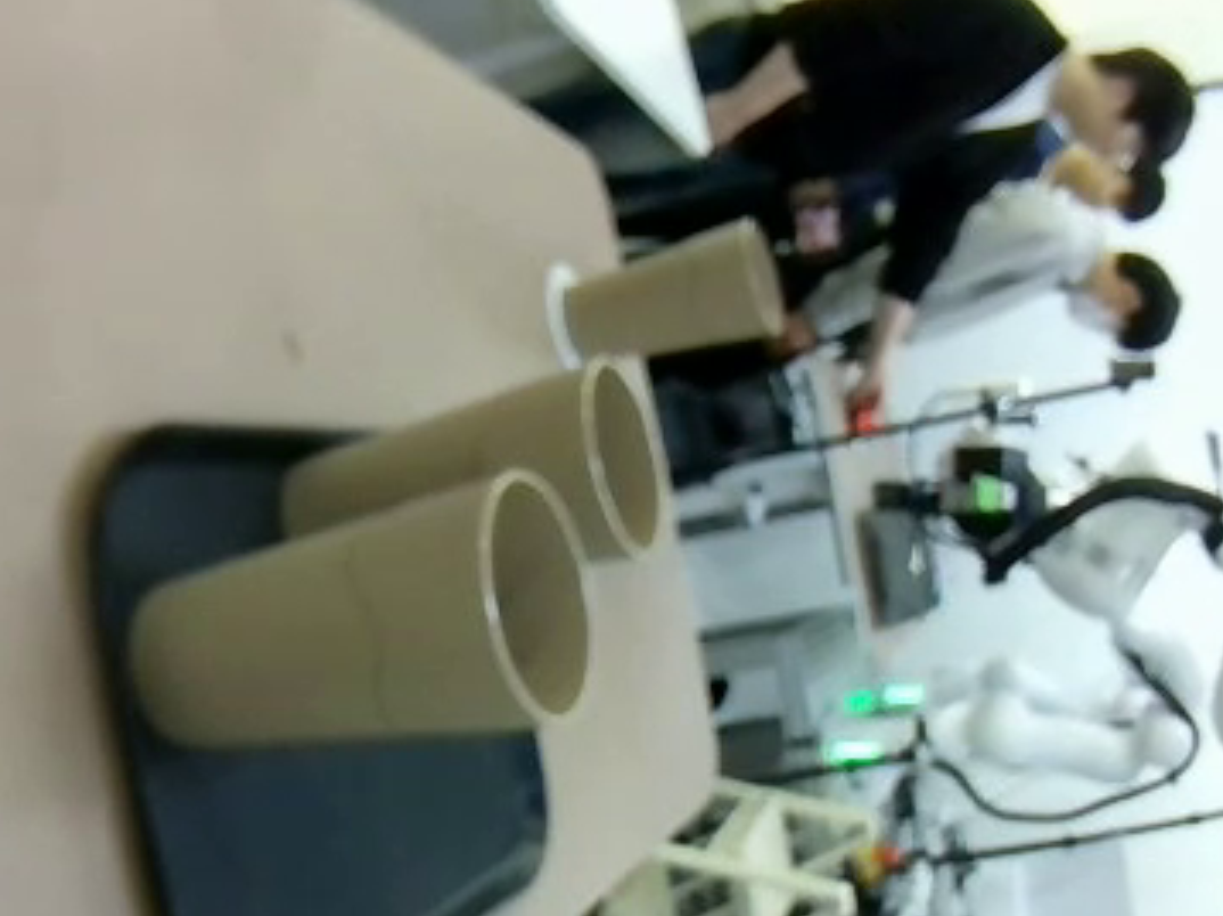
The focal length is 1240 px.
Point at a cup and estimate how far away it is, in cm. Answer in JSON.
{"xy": [425, 620], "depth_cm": 38.9}
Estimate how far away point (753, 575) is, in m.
2.843
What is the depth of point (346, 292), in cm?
64.9
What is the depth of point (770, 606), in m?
2.858
